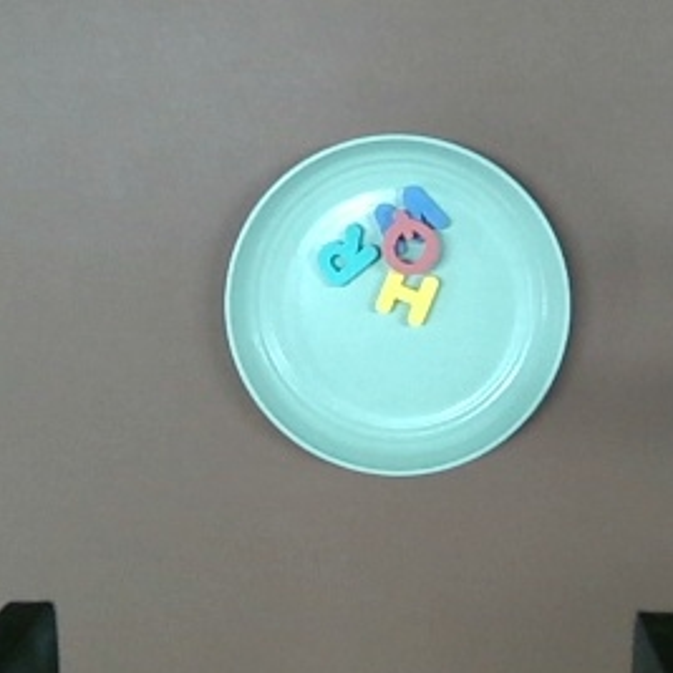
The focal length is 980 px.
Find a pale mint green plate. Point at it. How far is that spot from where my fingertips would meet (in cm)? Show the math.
Where the fingertips would meet: pixel (347, 660), depth ≈ 16.4 cm
Pale mint green plate: pixel (381, 394), depth ≈ 59.4 cm
Forward = object depth - fingertip depth = 59.4 - 16.4 = 43.0 cm
Right of the fingertips ≈ -0.6 cm
Down from the fingertips ≈ 0.1 cm
Total distance = √(forward² + right² + down²) = √(43.0² + (-0.6)² + 0.1²) = 43.0 cm
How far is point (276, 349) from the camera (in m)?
0.588
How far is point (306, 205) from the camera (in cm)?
57.6
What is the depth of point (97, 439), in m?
0.611
